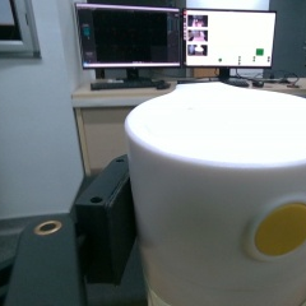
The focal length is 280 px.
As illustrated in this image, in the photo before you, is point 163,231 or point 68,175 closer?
point 163,231

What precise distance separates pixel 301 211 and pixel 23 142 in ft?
5.47

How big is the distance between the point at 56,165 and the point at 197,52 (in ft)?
3.41

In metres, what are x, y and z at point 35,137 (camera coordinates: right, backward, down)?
(-0.607, -1.564, -0.084)

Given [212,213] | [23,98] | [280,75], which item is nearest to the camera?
[212,213]

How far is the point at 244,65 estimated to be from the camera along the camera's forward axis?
167.8 cm

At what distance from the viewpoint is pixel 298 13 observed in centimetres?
274.4

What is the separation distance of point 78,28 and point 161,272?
1796mm

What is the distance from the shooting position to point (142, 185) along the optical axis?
70 mm

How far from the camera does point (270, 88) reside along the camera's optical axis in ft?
4.88

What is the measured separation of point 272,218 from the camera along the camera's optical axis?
57mm

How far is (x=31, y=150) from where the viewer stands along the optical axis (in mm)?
1585

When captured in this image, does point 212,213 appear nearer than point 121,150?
Yes

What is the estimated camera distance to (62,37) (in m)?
1.46

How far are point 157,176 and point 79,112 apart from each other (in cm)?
153.3

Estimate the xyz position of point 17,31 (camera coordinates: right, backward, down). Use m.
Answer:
(-0.647, -1.456, -0.591)

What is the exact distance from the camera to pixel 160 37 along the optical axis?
5.465 feet

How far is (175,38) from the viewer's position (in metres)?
1.66

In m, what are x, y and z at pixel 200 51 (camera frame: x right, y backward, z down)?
(0.293, -1.662, -0.619)

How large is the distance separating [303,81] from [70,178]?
154.2 centimetres

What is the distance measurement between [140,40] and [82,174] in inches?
33.59

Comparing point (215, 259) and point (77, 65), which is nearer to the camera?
point (215, 259)

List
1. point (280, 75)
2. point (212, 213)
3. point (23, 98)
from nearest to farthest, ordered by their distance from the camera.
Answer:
point (212, 213) < point (23, 98) < point (280, 75)
